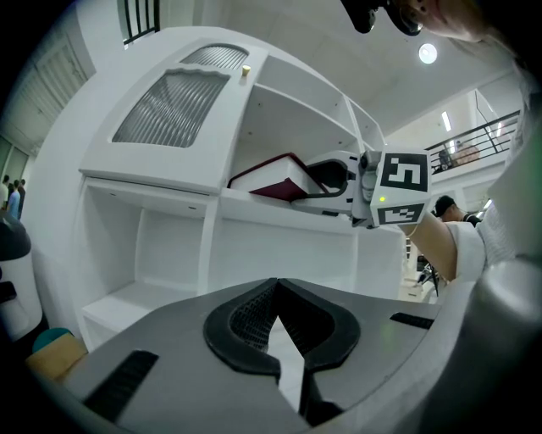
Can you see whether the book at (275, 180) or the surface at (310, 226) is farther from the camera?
surface at (310, 226)

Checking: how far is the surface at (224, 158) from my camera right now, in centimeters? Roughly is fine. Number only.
18

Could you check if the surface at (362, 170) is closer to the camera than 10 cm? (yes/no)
No

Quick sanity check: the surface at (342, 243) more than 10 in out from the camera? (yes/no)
Yes

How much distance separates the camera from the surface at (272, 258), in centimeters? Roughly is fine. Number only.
45

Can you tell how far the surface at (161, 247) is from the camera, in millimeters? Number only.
312

